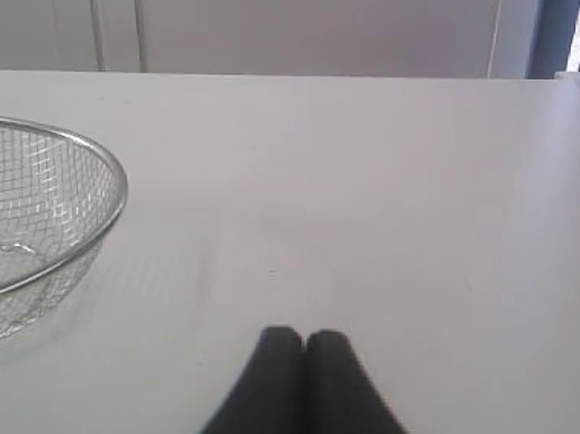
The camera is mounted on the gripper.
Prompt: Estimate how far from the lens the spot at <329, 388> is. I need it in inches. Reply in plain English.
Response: That's 3.8 in.

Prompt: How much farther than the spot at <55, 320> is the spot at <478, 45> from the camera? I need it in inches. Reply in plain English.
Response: Approximately 23.0 in.

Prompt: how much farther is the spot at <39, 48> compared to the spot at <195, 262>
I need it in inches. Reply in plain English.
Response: The spot at <39, 48> is 22.4 in farther back.

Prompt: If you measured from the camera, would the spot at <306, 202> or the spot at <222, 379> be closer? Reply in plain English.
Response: The nearer one is the spot at <222, 379>.

